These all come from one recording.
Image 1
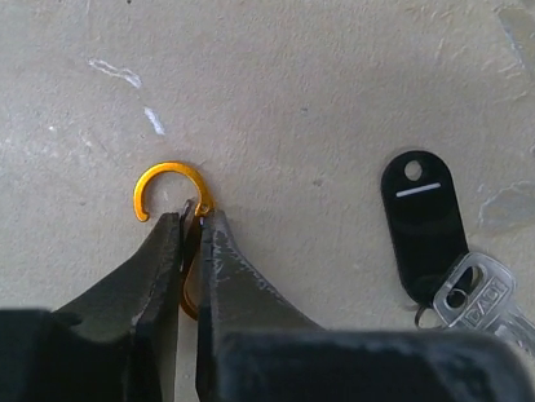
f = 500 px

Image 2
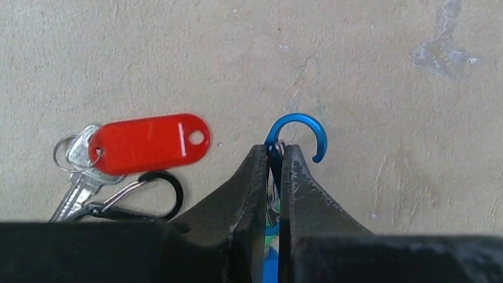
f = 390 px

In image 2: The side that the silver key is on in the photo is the left.
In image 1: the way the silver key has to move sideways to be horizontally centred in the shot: left.
